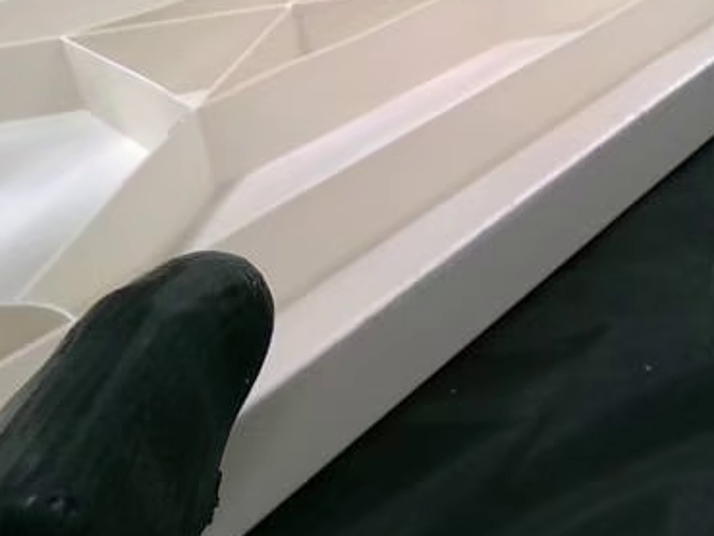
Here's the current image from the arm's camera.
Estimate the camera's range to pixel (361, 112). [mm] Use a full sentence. Pixel (361, 112) sits 254 millimetres from the camera.
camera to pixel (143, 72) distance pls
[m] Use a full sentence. The range from the camera to pixel (143, 72) is 0.277 metres.
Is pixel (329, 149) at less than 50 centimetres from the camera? Yes
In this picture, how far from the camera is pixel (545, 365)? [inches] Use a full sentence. The camera sees pixel (545, 365) at a depth of 6.7 inches.
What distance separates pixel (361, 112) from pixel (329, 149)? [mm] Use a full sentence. The vector from pixel (361, 112) to pixel (329, 149) has a length of 23 millimetres.
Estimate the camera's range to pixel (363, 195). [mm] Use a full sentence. From the lens, pixel (363, 195) is about 187 millimetres away.
